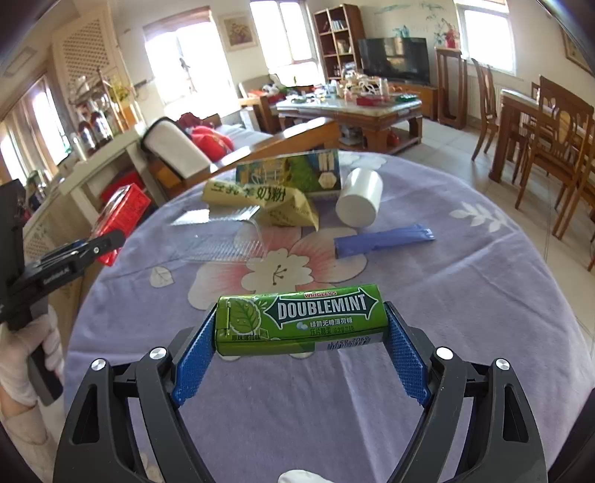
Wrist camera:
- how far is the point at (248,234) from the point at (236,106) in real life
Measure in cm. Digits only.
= 352.8
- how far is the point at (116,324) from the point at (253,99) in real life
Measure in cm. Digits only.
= 311.5
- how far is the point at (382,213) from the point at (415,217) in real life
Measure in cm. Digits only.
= 3.5
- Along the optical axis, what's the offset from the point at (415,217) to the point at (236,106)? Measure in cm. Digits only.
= 270.7
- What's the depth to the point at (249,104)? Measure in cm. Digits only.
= 264.1
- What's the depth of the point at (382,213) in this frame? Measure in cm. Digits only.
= 22.0
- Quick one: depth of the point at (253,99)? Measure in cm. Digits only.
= 250.8
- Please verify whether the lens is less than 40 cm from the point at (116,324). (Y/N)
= Y
